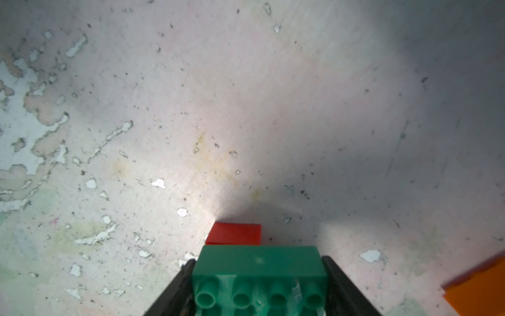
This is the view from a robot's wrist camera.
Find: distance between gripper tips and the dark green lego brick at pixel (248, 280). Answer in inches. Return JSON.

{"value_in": 0.7}

